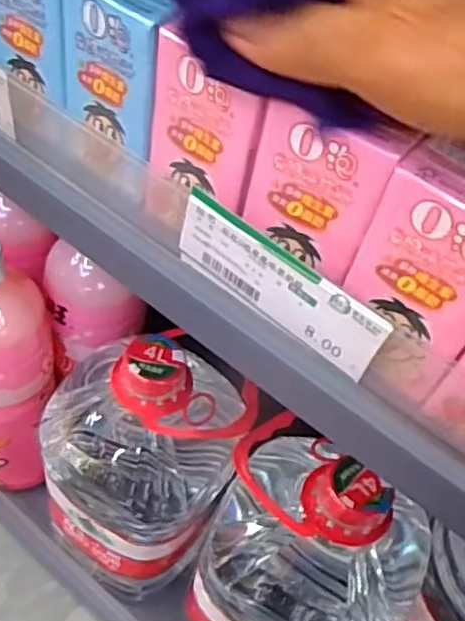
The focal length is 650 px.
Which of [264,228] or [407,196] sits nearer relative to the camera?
[407,196]

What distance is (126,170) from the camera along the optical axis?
305 mm

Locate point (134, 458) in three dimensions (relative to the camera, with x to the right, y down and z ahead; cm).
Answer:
(-6.6, 9.9, 42.3)

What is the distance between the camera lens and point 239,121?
0.253 m

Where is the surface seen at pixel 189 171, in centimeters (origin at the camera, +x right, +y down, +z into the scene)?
(-2.0, -5.7, 28.4)

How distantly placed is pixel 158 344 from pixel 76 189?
12.8cm

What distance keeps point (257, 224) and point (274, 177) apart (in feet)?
0.077

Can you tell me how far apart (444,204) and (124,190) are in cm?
15.0

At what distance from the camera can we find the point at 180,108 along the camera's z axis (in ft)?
0.884

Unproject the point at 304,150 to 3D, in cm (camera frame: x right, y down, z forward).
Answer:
(2.3, -5.4, 24.2)

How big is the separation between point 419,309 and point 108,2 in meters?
0.165

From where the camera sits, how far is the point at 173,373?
40.9 cm

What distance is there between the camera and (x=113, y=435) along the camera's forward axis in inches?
16.81

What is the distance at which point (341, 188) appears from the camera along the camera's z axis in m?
0.241

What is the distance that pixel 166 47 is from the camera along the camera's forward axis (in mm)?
256

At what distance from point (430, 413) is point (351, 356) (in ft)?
0.123

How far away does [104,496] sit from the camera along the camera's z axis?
0.442 m

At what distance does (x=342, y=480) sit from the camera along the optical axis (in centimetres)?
37.4

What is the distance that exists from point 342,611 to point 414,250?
0.905 feet
